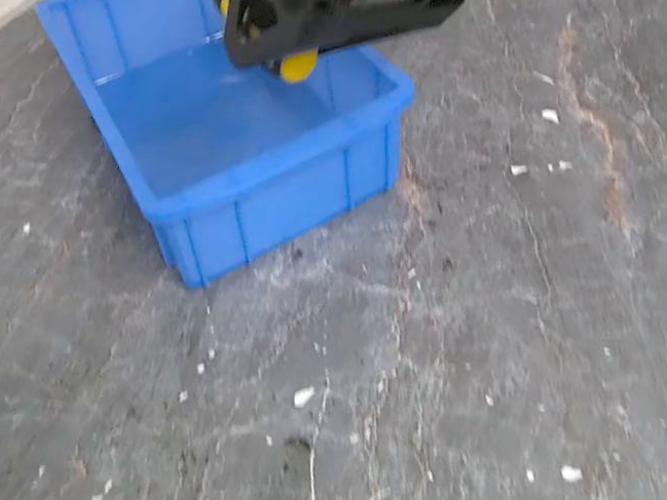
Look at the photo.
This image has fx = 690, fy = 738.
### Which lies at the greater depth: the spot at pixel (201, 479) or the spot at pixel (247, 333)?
The spot at pixel (247, 333)

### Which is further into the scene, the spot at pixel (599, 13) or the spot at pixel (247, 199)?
The spot at pixel (599, 13)

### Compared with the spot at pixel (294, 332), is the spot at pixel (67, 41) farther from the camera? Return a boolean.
True

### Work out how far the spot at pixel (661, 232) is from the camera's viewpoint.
33.4 centimetres

